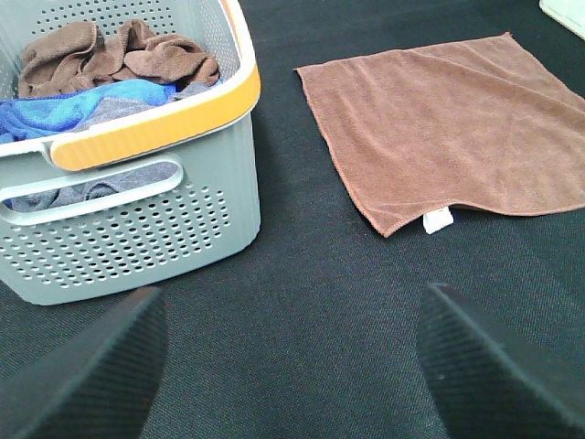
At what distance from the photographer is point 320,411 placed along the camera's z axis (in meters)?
0.346

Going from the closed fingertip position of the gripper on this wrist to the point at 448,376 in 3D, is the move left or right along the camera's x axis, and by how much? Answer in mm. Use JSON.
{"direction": "right", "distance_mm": 36}

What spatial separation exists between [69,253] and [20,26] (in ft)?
1.156

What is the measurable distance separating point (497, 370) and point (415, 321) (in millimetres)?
326

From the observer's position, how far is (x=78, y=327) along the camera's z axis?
40.0 centimetres

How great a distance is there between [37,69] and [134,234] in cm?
30.7

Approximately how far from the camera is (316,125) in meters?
0.568

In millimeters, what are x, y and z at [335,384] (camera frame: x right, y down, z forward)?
(35, 146, 358)

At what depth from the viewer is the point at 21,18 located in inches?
21.40

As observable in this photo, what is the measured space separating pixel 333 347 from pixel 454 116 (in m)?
0.339

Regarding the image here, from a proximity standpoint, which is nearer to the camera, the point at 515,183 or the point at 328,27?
the point at 515,183

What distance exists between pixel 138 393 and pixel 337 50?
25.36 inches

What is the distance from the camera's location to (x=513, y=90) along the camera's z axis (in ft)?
1.926

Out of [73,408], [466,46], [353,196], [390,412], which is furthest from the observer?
[466,46]

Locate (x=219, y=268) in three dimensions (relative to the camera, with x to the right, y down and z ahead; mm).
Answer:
(-68, 66, 434)

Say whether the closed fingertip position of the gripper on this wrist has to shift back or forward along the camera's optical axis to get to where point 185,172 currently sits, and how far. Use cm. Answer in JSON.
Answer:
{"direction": "forward", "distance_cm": 20.9}

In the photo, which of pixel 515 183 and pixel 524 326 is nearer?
pixel 524 326

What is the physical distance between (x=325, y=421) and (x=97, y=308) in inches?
8.80

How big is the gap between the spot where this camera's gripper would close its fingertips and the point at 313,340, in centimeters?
27.7

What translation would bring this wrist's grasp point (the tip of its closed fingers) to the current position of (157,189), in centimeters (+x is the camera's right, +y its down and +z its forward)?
(-9.7, -3.9, 20.8)

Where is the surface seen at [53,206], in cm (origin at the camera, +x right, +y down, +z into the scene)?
(-17.5, 0.5, 33.5)

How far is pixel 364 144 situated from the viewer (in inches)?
21.16

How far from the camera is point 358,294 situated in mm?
410

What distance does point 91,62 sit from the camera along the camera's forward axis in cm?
54.0

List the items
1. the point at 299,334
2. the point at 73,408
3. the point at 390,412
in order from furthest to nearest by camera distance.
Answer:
the point at 299,334, the point at 390,412, the point at 73,408

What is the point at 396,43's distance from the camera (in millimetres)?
684

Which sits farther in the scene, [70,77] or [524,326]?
[70,77]
